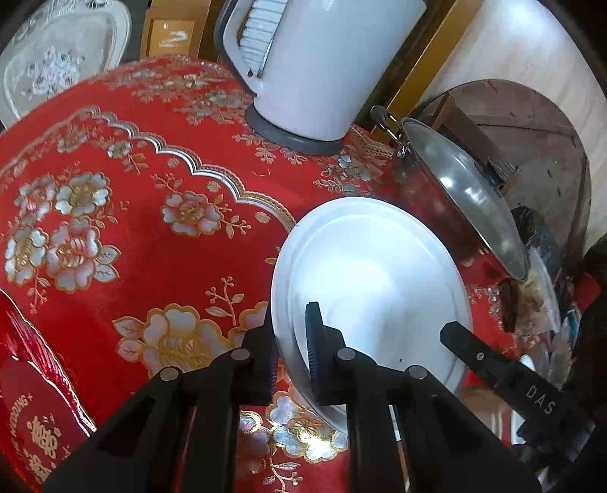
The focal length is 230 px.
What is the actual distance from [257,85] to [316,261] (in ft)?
0.703

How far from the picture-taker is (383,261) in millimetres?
171

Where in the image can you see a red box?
(34,410)

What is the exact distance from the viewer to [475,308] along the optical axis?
23.4 cm

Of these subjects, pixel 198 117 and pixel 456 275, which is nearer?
pixel 456 275

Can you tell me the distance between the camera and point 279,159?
0.238 meters

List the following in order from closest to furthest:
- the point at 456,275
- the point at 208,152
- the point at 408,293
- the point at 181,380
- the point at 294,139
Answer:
the point at 181,380
the point at 456,275
the point at 408,293
the point at 208,152
the point at 294,139

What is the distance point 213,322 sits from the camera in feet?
0.437

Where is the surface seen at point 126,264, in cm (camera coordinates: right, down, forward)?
(-11.2, 1.0, 12.9)

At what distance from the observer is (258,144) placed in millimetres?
241

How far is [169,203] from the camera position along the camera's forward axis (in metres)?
0.165

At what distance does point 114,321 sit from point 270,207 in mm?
150

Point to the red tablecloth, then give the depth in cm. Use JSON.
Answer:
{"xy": [133, 235], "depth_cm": 14.0}

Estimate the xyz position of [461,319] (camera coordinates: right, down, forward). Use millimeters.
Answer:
(125, 52, 133)

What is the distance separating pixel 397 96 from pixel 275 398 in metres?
0.858

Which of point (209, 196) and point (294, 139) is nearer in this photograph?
point (209, 196)

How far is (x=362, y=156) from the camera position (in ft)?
1.014

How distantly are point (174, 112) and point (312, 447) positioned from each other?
14.10 inches

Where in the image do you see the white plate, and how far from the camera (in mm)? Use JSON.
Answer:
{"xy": [376, 273], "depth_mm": 172}

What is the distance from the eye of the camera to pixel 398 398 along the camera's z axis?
6.3 centimetres
